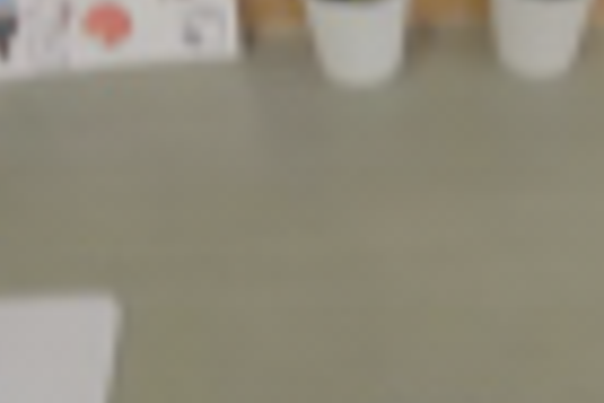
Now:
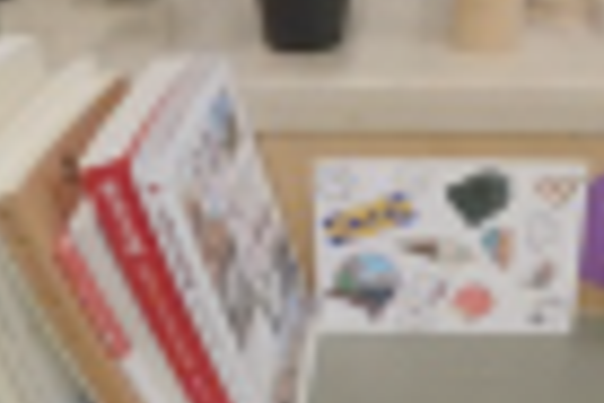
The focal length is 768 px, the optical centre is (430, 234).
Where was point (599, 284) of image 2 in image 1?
out of view
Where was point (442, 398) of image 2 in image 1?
[44, 152]
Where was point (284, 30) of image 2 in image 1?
out of view
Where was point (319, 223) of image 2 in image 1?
out of view
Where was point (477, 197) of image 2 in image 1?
out of view
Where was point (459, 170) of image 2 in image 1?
out of view
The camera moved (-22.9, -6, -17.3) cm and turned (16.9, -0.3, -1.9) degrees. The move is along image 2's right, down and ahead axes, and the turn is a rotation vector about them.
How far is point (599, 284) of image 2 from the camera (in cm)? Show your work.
In image 1: out of view, so can't triangulate
Depth by eye ≈ 64.4 cm
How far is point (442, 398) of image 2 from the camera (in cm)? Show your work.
In image 1: (44, 152)
Lens distortion: too large to triangulate
Depth by eye ≈ 57.3 cm
